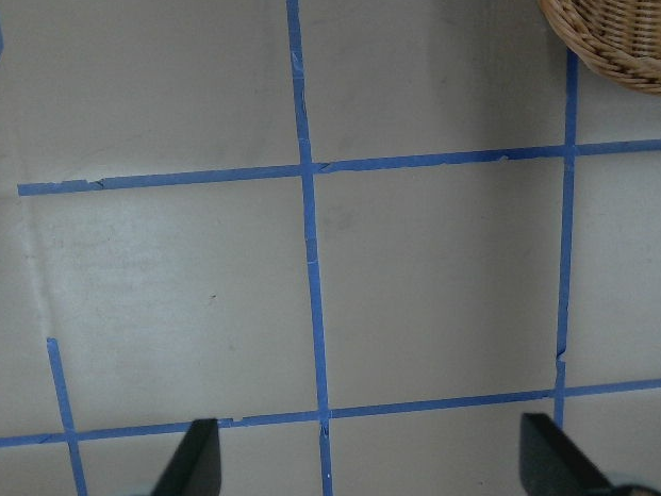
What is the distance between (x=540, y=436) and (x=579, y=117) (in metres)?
0.384

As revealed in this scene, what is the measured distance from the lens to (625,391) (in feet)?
1.632

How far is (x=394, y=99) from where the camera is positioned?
0.424 m

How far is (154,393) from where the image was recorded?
0.470 meters

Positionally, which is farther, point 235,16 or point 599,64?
point 235,16

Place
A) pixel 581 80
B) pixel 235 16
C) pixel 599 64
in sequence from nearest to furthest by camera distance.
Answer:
1. pixel 599 64
2. pixel 235 16
3. pixel 581 80

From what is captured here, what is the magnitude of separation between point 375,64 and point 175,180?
0.197 meters

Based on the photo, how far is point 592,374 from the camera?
49.1 centimetres

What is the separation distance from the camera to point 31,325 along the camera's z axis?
0.449m

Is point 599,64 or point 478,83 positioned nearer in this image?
point 599,64

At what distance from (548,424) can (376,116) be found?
0.333 m

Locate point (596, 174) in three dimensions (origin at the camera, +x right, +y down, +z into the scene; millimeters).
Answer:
(241, -67, 447)

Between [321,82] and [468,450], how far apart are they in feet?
1.263

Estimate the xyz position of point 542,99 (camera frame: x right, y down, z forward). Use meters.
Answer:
(0.184, -0.129, 0.430)

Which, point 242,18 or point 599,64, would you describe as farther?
point 242,18

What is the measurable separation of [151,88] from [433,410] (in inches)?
15.49

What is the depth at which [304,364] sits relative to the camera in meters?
0.472

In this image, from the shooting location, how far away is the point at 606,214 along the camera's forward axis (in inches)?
17.96

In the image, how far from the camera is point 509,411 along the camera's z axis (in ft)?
1.623

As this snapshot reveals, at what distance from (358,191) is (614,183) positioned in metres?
0.235

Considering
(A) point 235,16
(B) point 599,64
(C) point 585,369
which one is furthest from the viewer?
(C) point 585,369

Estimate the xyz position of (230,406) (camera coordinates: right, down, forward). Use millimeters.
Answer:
(-96, 152, 477)

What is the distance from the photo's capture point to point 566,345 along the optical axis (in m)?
0.483
